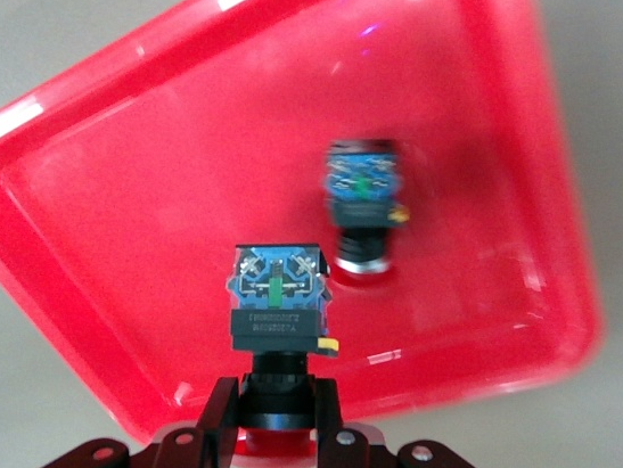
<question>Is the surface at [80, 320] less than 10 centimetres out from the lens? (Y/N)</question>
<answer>N</answer>
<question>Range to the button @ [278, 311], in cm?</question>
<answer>15.2 centimetres</answer>
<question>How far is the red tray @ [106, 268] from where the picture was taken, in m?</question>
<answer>0.301 metres</answer>
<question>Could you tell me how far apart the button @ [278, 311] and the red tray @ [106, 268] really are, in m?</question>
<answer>0.198 metres</answer>
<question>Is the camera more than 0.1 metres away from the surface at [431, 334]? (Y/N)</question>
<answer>Y</answer>
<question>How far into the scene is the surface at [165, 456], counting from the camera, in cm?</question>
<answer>10.8 centimetres</answer>
